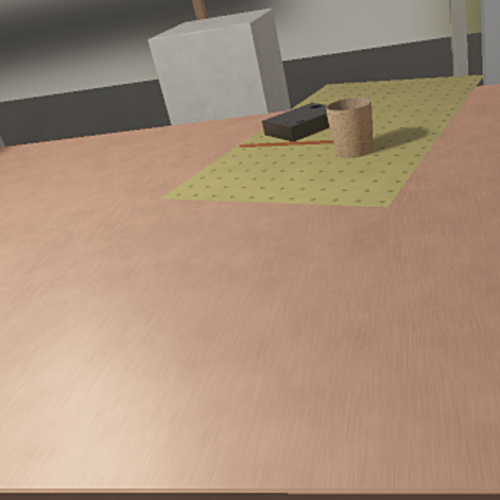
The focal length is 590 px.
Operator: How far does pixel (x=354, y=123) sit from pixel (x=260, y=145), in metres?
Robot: 0.233 m
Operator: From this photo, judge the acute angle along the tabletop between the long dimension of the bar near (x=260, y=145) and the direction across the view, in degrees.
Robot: 25 degrees
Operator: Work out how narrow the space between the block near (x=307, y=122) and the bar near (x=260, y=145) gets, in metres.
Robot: 0.008 m
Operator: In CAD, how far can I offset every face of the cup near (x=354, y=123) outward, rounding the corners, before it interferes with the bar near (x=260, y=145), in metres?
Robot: 0.033 m
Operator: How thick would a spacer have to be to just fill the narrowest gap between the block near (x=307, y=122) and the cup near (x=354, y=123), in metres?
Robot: 0.116 m
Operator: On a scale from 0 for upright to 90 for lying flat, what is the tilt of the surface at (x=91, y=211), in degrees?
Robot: 90 degrees
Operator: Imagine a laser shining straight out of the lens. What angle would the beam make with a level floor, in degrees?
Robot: 26 degrees
